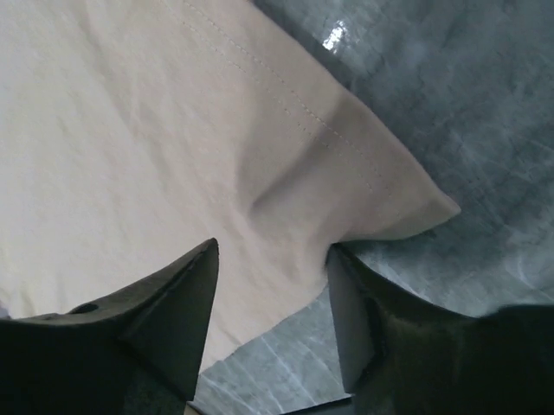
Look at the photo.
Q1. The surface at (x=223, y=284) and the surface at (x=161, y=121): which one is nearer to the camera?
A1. The surface at (x=161, y=121)

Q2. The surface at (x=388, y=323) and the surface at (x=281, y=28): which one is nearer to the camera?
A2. The surface at (x=388, y=323)

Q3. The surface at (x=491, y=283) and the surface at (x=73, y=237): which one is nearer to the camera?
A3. The surface at (x=491, y=283)

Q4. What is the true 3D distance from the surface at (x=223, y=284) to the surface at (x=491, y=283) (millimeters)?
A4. 143 mm

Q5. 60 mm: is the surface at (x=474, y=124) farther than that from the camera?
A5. Yes

